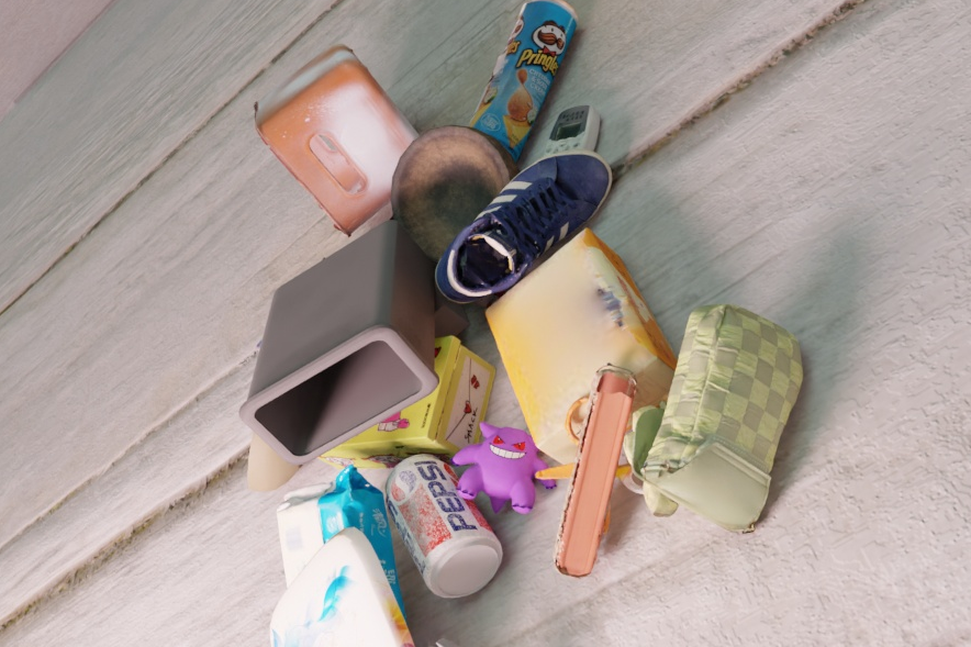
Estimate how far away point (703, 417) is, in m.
0.781
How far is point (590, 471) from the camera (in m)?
0.840
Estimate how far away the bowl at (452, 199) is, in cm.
118.2
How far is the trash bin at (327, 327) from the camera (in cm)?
107.8
